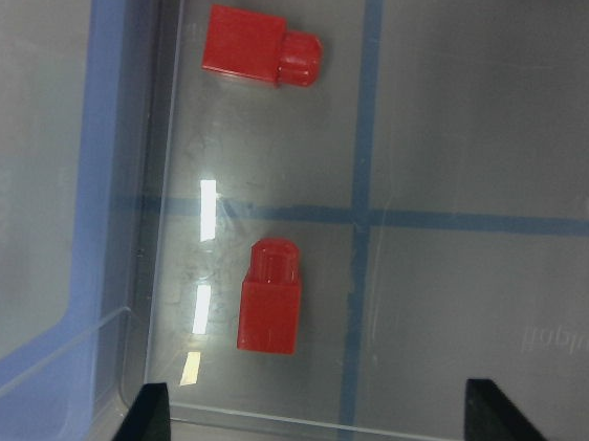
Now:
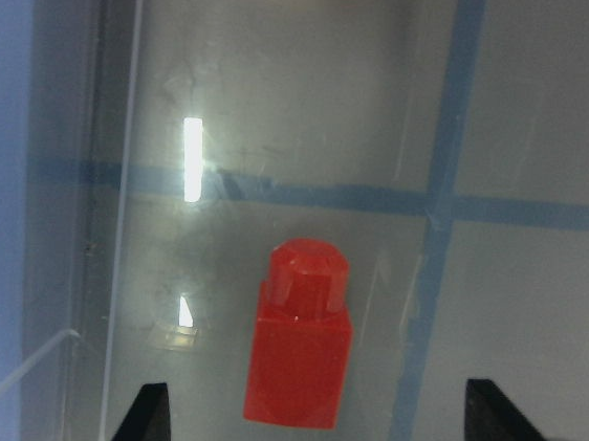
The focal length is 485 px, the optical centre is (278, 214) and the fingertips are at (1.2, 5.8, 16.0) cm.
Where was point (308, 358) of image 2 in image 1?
[275, 306]
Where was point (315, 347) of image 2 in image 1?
[279, 300]
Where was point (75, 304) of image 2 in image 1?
[130, 289]
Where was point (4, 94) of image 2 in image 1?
[98, 156]
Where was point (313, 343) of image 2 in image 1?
[278, 297]
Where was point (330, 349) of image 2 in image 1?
[288, 301]
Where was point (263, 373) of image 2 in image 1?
[248, 317]
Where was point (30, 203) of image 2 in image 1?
[108, 220]
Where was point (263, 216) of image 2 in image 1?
[248, 226]
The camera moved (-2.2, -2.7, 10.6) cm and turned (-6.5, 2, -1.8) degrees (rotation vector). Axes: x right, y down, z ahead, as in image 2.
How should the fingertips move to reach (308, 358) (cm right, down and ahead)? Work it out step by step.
In image 1: (275, 306)
Lens distortion: small
With the camera's turn undone = (275, 306) rotated by (6.5, -2, 1.8) degrees = (256, 250)
Parallax in y = 250 − 358 = -108 px
Pixels from centre = 250 − 214 = 36 px
Depth = (focal length × move down − pixels from centre × move ahead) / parallax = (485 × (-2.7) − 36 × 10.6) / (-108) = (-1309.5 − 381.6) / (-108) = -1691.1 / (-108) = 15.7 cm
Right of the camera = (x − centre x) × depth / focal length = (308 − 278) × 15.7 / 485 = 1.0 cm
Down from the camera = (y − centre y) × depth / focal length = (358 − 214) × 15.7 / 485 = 4.7 cm
Offset = (right, down, depth) − fingertips = (1.0, 4.7, 15.7) − (1.2, 5.8, 16.0) = (-0.2, -1.1, -0.3) cm
Is that point where the fingertips would close? maybe
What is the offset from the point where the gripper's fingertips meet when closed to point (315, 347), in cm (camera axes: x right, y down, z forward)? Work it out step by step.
In image 1: (279, 300)
Lens distortion: small
With the camera's turn undone = (279, 300) rotated by (6.5, -2, 1.8) degrees = (260, 244)
Parallax in y = 244 − 347 = -103 px
Pixels from centre = 244 − 214 = 30 px
Depth = (focal length × move down − pixels from centre × move ahead) / parallax = (485 × (-2.7) − 30 × 10.6) / (-103) = (-1309.5 − 318) / (-103) = -1627.5 / (-103) = 15.8 cm
Right of the camera = (x − centre x) × depth / focal length = (315 − 278) × 15.8 / 485 = 1.2 cm
Down from the camera = (y − centre y) × depth / focal length = (347 − 214) × 15.8 / 485 = 4.3 cm
Offset = (right, down, depth) − fingertips = (1.2, 4.3, 15.8) − (1.2, 5.8, 16.0) = (0.0, -1.5, -0.2) cm
Is that point where the fingertips would close? maybe
